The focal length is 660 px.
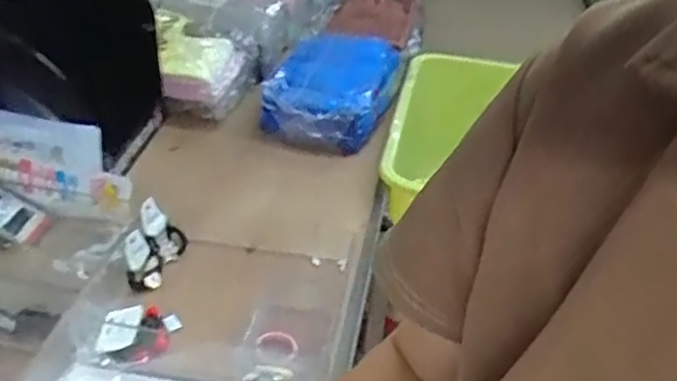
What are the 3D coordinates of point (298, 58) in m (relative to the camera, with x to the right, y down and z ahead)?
(-0.073, -0.242, 1.208)

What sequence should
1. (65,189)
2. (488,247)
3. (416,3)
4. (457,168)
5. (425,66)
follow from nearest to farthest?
(488,247), (457,168), (65,189), (425,66), (416,3)

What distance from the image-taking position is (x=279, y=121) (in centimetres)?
106.4

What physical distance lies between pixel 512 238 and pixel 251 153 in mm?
870

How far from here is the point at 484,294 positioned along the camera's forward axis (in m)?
0.273

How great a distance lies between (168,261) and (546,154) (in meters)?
0.702

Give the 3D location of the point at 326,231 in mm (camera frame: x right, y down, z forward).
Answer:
(-17, 59, 962)

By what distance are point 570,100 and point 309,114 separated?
83.0 centimetres

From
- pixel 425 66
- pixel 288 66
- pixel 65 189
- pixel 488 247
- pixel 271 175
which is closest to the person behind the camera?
pixel 488 247

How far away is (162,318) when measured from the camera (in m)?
0.772

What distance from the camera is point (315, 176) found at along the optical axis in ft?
3.255

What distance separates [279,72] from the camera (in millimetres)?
1111

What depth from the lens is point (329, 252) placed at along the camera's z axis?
3.109ft

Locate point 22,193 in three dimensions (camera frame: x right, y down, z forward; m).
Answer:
(-0.436, 0.004, 0.911)

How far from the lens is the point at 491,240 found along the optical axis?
26.4 cm

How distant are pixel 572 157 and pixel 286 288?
0.630 meters

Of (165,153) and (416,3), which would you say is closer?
(165,153)

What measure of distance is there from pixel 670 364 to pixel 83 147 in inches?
31.79

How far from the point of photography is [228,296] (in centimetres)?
82.0

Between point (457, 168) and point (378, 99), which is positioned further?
point (378, 99)

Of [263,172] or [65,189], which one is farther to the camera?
[263,172]

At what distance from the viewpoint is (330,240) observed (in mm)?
958

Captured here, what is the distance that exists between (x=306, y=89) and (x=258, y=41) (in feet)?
0.579
